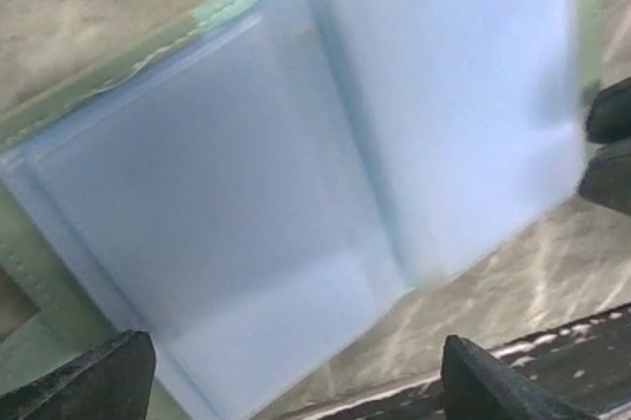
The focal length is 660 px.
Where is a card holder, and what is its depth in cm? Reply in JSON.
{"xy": [335, 149], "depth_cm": 15.4}
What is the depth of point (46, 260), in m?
0.14
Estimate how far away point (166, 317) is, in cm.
15.4
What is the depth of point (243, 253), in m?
0.16
